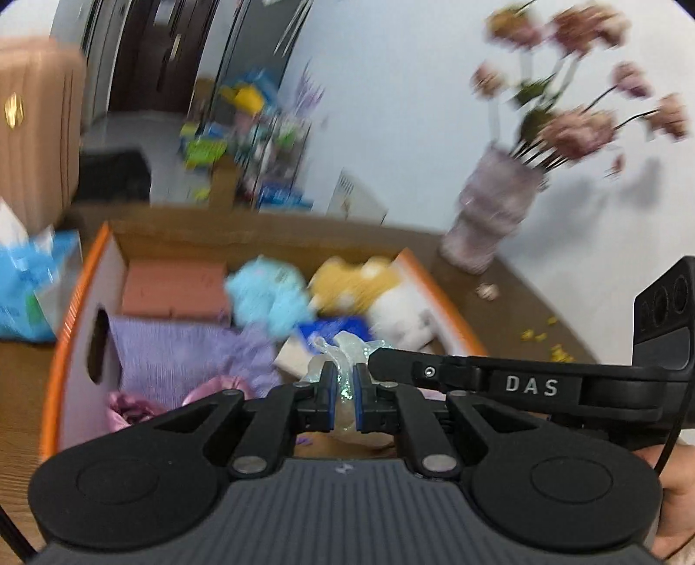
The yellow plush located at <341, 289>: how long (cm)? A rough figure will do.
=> A ruler laid along the yellow plush located at <341, 289> would read about 9 centimeters.
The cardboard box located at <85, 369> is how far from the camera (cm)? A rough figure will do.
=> From the viewpoint of this photo, the cardboard box located at <85, 369> is 16 centimeters away.
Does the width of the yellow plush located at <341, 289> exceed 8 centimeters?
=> no
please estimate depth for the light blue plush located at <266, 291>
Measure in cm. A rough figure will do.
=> In camera coordinates, the light blue plush located at <266, 291> has a depth of 30 centimeters.
